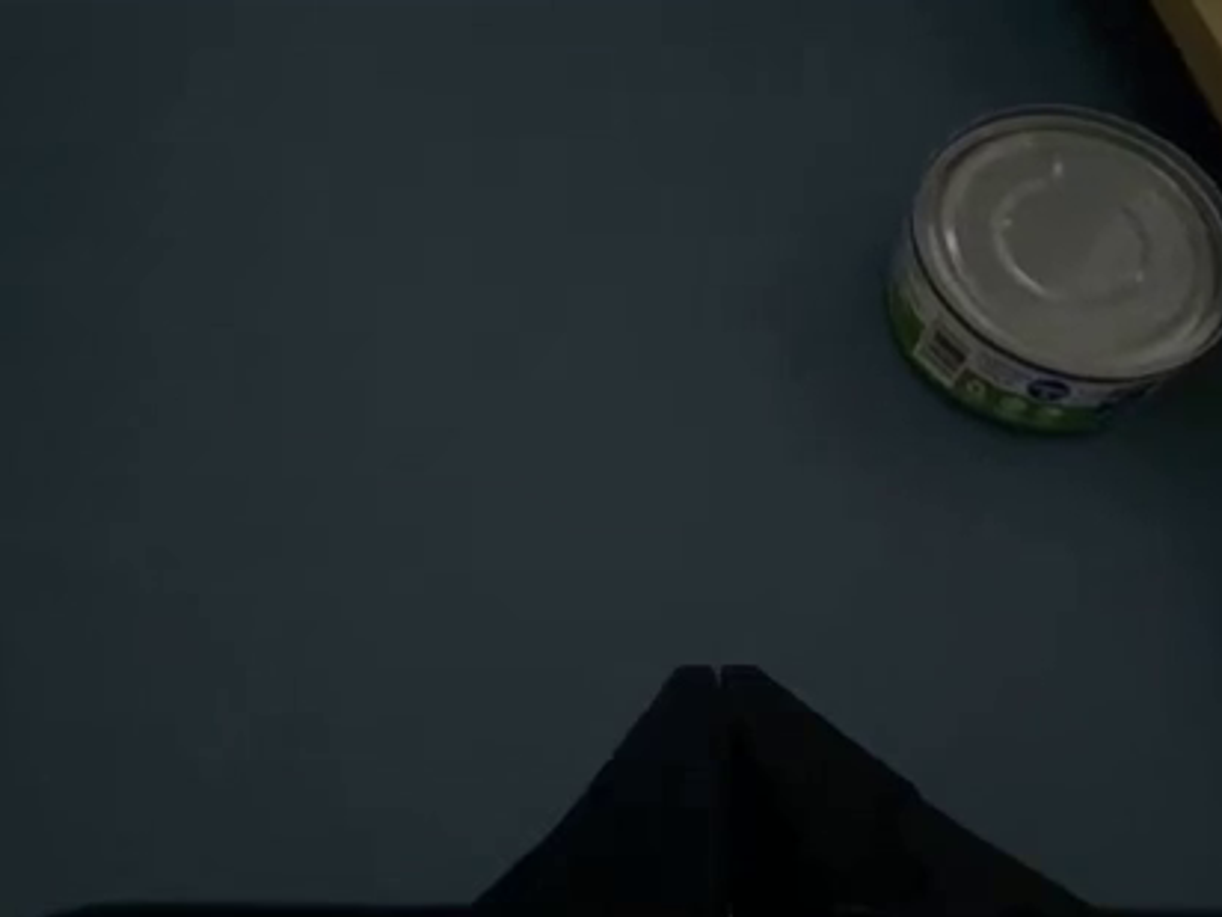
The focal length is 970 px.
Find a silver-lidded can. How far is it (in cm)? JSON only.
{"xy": [1072, 253], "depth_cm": 24.2}
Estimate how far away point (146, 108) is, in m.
0.302
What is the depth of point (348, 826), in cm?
22.2
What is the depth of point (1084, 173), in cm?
24.8
